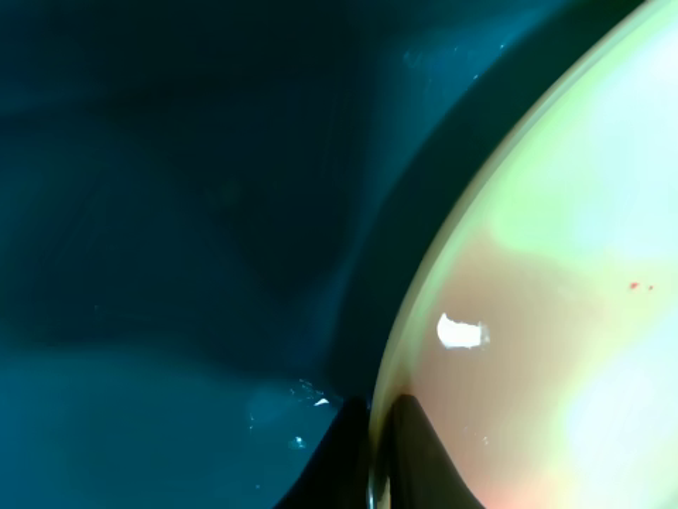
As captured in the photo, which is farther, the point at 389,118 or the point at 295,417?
the point at 295,417

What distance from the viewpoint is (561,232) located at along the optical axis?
8.2 centimetres

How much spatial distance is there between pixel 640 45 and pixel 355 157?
0.164 feet

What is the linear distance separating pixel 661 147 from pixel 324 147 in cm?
6.0

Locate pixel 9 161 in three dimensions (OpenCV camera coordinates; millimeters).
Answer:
(-53, -15, 79)

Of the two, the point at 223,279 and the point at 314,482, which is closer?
the point at 314,482

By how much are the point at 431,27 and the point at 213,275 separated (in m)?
0.057

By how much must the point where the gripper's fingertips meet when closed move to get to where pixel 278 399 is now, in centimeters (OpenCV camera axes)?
(-2.0, -0.4, 0.2)

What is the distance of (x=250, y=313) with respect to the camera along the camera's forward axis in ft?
0.296

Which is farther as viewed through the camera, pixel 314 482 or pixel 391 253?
pixel 391 253

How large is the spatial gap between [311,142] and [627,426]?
97 millimetres

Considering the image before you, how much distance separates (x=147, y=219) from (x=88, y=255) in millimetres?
13

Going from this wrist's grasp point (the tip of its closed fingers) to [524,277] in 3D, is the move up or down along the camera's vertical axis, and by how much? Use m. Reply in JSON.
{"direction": "up", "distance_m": 0.030}

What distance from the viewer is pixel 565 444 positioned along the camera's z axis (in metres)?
0.103

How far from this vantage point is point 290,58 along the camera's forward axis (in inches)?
2.88

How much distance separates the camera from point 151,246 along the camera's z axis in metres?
0.085

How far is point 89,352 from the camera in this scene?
0.093 metres

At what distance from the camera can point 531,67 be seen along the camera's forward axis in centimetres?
7.2

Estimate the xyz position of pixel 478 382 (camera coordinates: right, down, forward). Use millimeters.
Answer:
(30, 27, 95)

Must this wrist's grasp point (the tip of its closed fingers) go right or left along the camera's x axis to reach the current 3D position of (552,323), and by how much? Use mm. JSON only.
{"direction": "right", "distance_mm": 36}

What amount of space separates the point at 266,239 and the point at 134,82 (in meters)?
0.032

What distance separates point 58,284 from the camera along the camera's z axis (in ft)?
0.287

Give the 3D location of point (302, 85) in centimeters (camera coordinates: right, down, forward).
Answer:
(-0.6, -2.7, 7.5)

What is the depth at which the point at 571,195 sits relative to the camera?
0.259 ft

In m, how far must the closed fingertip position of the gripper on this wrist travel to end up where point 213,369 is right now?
0.034
